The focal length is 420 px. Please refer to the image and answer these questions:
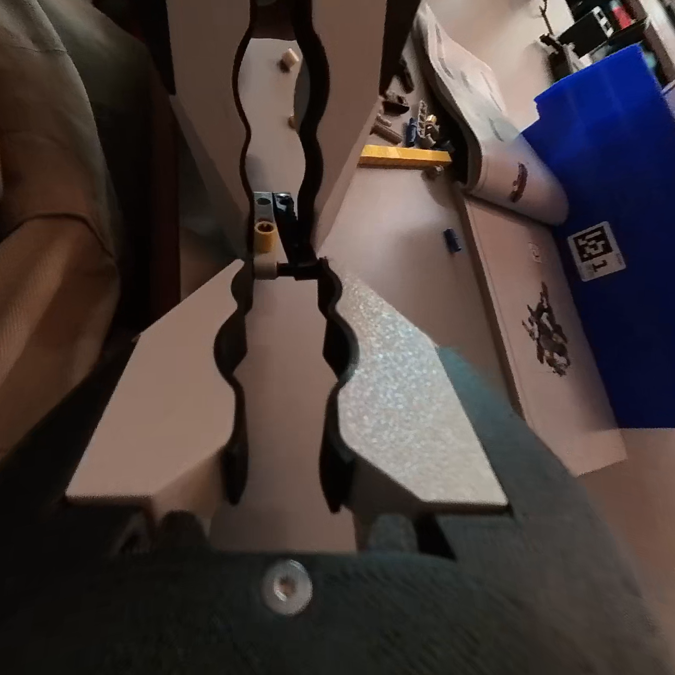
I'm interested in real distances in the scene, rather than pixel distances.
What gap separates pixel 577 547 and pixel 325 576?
3.6 cm

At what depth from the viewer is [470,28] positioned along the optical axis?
16.62 inches

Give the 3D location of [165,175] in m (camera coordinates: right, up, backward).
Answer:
(-0.071, 0.067, -0.158)

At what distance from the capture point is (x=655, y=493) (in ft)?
1.192

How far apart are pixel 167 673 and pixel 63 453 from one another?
38mm

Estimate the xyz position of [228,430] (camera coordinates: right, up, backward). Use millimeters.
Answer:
(-20, -16, -74)

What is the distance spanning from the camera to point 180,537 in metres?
0.059

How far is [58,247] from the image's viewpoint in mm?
126

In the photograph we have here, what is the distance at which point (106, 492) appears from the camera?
63 mm

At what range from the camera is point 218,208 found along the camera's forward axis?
0.144 meters

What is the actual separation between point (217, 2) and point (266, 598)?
0.469 feet

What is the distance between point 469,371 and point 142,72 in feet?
0.736

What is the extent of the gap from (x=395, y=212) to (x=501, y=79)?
0.984 ft

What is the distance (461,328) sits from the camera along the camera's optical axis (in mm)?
258

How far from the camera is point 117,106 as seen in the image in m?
0.184

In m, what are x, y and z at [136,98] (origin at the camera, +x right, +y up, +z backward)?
(-0.104, 0.123, -0.192)

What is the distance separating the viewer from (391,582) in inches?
2.15

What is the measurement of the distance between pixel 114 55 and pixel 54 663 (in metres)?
0.248
